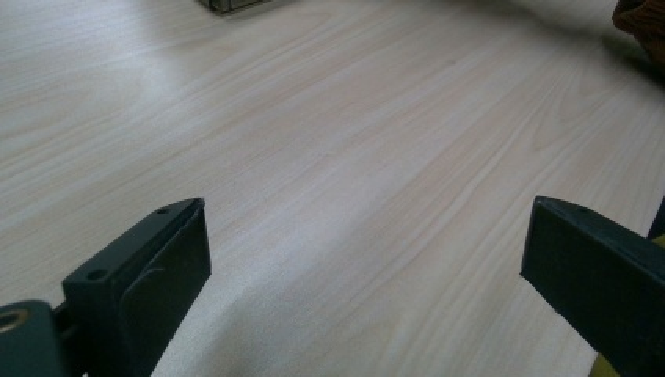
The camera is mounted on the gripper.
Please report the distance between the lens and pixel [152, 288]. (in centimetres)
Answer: roughly 6.8 cm
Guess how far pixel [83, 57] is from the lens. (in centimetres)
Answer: roughly 18.4 cm
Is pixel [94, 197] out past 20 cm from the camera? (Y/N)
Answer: N
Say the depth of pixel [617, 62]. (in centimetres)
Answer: roughly 27.3 cm
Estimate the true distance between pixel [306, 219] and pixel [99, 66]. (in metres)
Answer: roughly 0.142 m
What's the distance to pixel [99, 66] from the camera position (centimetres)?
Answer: roughly 18.3 cm
